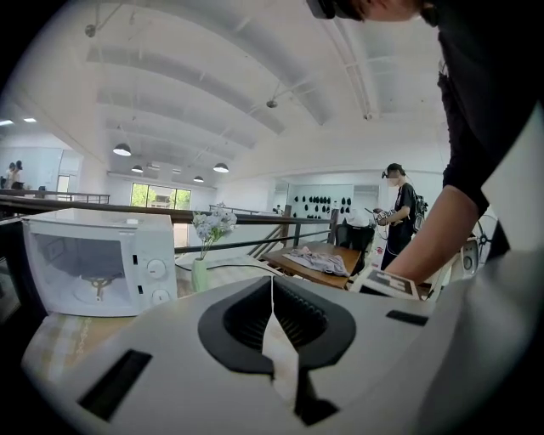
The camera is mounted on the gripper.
Check whether the distance from the camera to the spot at pixel (274, 156) exceeds 5 metres. Reply YES or NO.
NO
Check whether the distance from the camera to the spot at pixel (212, 103) exceeds 1 metre. Reply YES or NO.
YES
Check whether the distance from the camera to the spot at pixel (274, 148) exceeds 8.1 metres. Reply YES or NO.
NO
Check whether the distance from the camera to the spot at pixel (231, 121) exceeds 6.8 metres. Reply YES or NO.
NO
